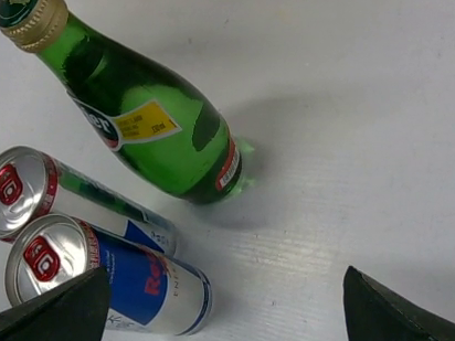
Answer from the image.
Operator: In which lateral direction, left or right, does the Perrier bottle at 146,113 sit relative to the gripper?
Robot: left
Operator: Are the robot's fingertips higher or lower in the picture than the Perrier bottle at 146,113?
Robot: Lower
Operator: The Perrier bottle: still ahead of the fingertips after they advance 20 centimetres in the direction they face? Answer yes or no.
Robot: No
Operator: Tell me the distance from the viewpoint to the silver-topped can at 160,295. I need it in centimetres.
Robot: 24.8
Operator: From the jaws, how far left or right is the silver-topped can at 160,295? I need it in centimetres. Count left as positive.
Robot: 4.0
